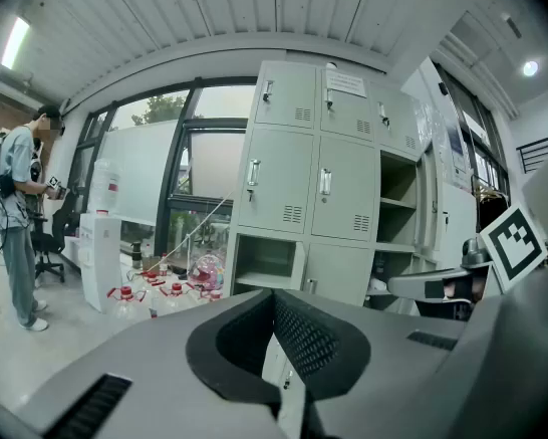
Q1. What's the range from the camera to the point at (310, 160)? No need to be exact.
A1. around 0.6 m

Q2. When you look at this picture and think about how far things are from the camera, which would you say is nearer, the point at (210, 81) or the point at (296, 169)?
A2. the point at (296, 169)

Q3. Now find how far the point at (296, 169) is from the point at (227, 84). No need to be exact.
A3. around 1.8 m

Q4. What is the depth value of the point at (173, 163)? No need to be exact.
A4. around 1.3 m

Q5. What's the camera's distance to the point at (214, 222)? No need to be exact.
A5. around 1.5 m

